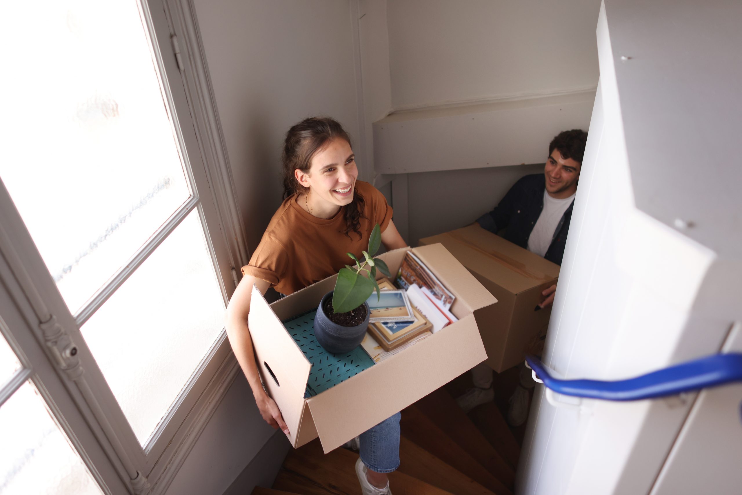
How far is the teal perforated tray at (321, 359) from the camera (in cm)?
116.5
